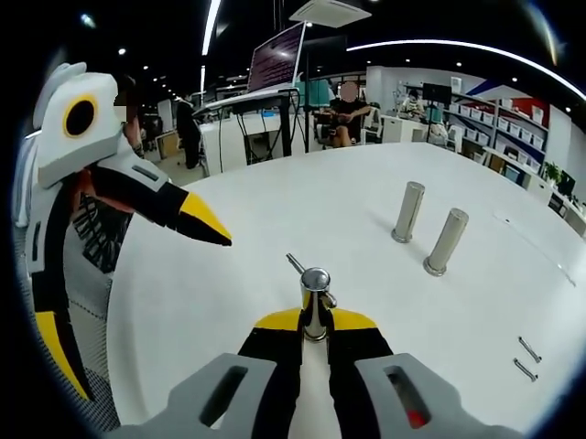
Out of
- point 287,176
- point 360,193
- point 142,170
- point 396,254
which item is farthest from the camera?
point 287,176

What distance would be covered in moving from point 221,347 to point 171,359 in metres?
0.04

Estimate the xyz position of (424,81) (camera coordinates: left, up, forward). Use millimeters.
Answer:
(-3269, 3888, 3459)

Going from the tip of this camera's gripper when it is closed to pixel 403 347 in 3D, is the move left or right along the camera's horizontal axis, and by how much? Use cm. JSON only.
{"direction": "right", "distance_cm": 6.4}

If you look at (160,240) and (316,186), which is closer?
(160,240)

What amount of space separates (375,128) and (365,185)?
333.4 cm

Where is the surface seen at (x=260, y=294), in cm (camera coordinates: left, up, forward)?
(3.5, -5.7, 14.5)

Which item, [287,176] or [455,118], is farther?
[455,118]

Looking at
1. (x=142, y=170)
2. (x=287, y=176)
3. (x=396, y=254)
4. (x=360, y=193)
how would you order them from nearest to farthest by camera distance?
(x=142, y=170)
(x=396, y=254)
(x=360, y=193)
(x=287, y=176)

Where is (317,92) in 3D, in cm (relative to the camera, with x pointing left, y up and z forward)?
(-11.0, 115.7, 143.2)

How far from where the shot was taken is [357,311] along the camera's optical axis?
13.0 cm

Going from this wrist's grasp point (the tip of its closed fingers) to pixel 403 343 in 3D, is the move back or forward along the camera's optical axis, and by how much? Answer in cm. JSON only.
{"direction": "back", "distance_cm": 2.2}

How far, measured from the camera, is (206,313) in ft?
0.42

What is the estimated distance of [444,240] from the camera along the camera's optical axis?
0.14 m

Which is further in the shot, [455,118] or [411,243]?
[455,118]

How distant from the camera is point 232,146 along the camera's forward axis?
1.61 meters

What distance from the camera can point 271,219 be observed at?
233 mm

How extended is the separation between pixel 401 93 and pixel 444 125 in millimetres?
2228

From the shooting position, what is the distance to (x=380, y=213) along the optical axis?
9.47 inches

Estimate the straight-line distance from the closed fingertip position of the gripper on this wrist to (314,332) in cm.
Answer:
1.7

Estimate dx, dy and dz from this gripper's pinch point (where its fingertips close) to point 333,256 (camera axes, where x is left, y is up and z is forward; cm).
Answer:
(-2.3, 3.1, 5.4)

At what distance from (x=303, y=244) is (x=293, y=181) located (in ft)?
0.54

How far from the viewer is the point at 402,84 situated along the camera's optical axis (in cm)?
400.5

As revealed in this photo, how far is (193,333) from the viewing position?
4.37 inches

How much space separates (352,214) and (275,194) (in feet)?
0.40

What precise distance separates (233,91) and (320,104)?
15.402 feet

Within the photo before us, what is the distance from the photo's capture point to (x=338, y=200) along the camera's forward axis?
269mm
